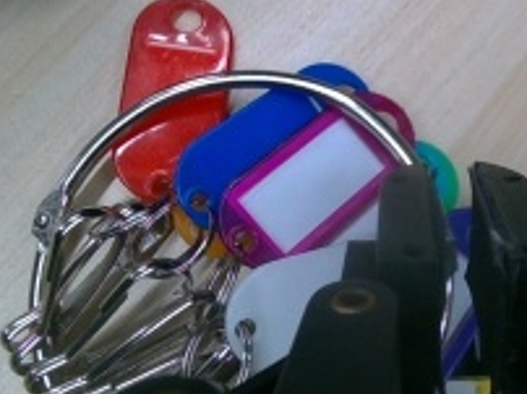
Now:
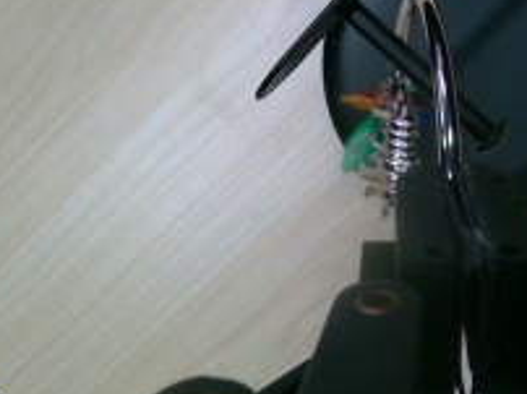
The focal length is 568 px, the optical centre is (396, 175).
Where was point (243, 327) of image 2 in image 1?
out of view
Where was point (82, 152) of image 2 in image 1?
out of view
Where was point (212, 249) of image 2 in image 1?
out of view
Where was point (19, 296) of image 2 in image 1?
out of view
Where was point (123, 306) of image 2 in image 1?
out of view
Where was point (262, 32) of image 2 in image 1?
out of view
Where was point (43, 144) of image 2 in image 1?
out of view
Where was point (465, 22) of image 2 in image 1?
out of view
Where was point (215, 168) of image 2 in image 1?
out of view
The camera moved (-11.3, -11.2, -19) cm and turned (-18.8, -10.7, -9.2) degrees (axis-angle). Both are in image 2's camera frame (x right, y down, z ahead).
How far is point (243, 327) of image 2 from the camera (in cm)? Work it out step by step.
Same point in image 1: out of view, so can't triangulate
Estimated depth ≈ 32.0 cm
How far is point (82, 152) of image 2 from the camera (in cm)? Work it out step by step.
Same point in image 1: out of view, so can't triangulate
Estimated depth ≈ 30.0 cm
